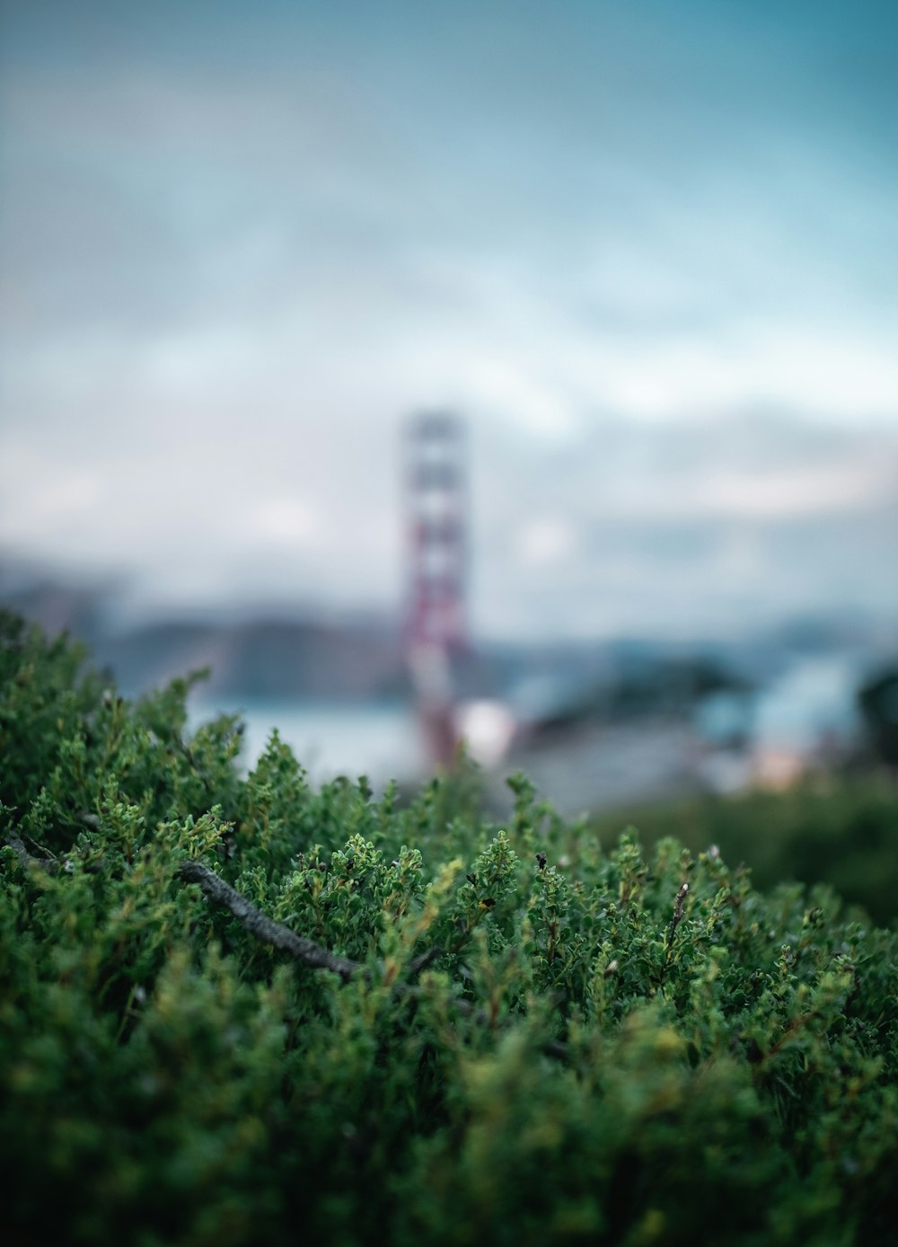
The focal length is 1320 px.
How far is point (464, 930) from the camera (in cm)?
96.1
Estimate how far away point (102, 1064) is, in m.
0.745
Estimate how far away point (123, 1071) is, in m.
0.749
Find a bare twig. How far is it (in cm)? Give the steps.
Pixel: (266, 923)
Endpoints: (180, 867), (349, 977)
Size in the image = √((349 - 180)² + (977 - 867)²) = 202 px
Real size ≈ 14.0 cm
Distance from the camera = focal length × real size / size in the image = 1320 × 14.0 / 202 = 91.5 cm
